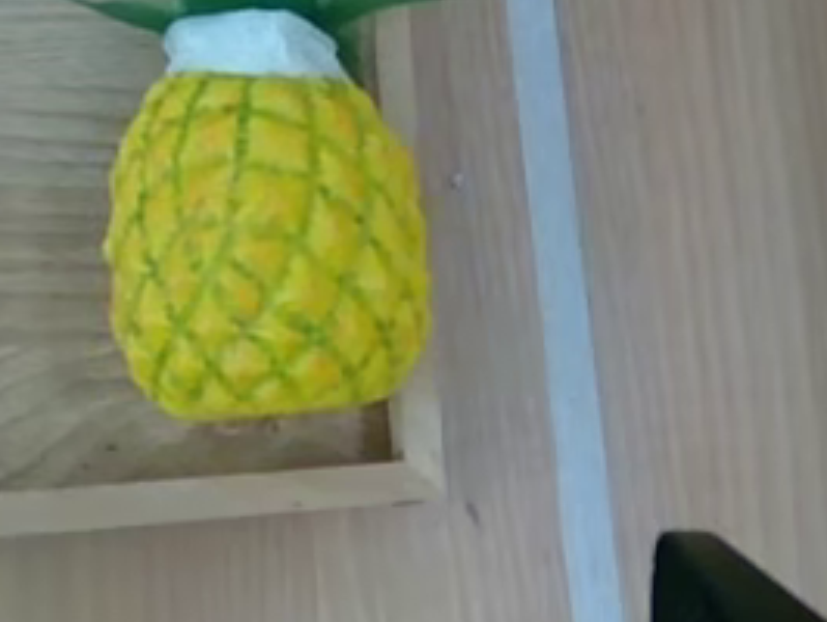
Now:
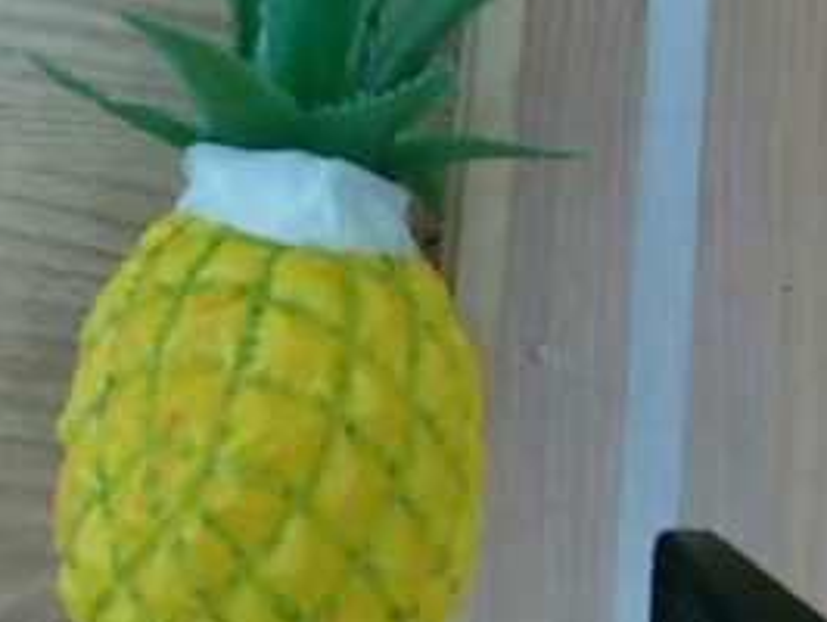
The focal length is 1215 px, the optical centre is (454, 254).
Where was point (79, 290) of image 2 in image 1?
[88, 175]
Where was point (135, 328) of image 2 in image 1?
[155, 153]
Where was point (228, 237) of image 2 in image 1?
[212, 78]
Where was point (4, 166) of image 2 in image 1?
[15, 89]
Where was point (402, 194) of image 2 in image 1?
[332, 42]
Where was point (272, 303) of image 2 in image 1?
[253, 113]
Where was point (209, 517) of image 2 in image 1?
[235, 263]
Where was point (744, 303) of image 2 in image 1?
[608, 122]
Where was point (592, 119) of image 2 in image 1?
out of view
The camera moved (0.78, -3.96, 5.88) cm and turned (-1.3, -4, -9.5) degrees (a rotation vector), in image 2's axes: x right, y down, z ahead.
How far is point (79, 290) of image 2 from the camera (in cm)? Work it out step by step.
Same point in image 1: (88, 175)
Lens distortion: small
Without the rotation = (88, 175) rotated by (1.3, 4, 9.5) degrees = (198, 98)
Shift in y = 98 − 290 = -192 px
Pixels from centre = 98 − 254 = -156 px
Depth = (focal length × move down − pixels from centre × move ahead) ÷ shift = (1215 × (-3.96) − (-156) × 5.88) ÷ (-192) = (-4811.4 − (-917.28)) ÷ (-192) = -3894.12 ÷ (-192) = 20.3 cm
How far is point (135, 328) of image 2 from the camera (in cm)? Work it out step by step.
Same point in image 1: (155, 153)
Lens distortion: small
Without the rotation = (155, 153) rotated by (1.3, 4, 9.5) degrees = (265, 86)
Shift in y = 86 − 328 = -242 px
Pixels from centre = 86 − 254 = -168 px
Depth = (focal length × move down − pixels from centre × move ahead) ÷ shift = (1215 × (-3.96) − (-168) × 5.88) ÷ (-242) = (-4811.4 − (-987.84)) ÷ (-242) = -3823.56 ÷ (-242) = 15.8 cm
